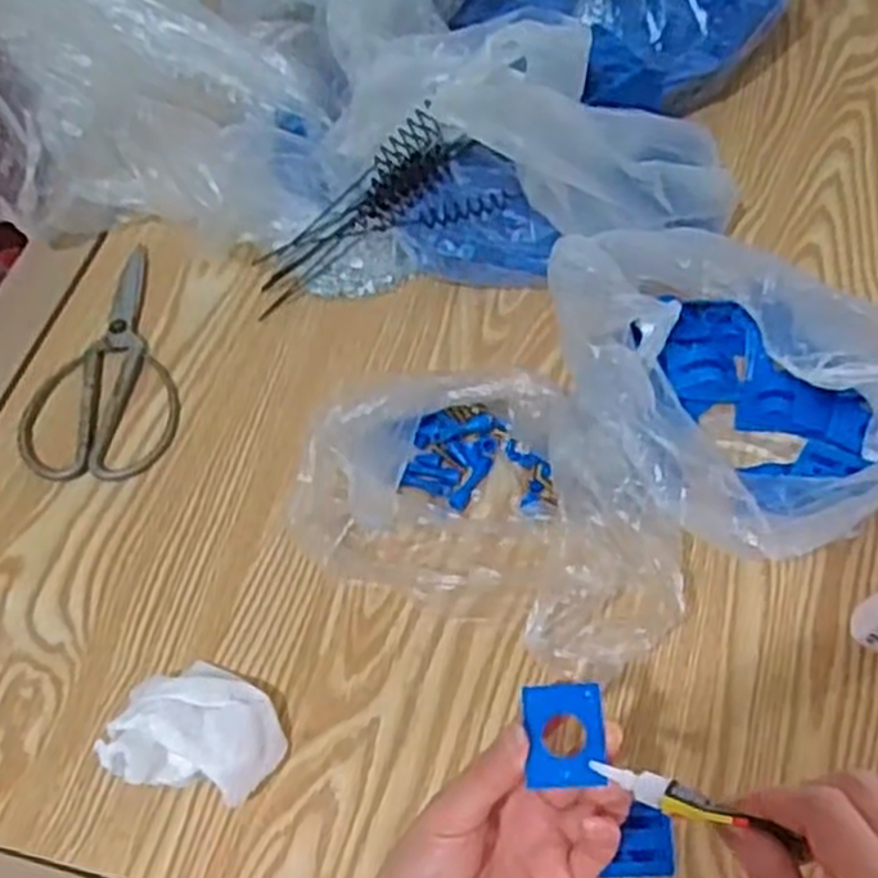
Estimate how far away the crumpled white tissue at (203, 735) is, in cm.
48.3
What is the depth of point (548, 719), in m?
0.388
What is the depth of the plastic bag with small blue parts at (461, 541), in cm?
52.8
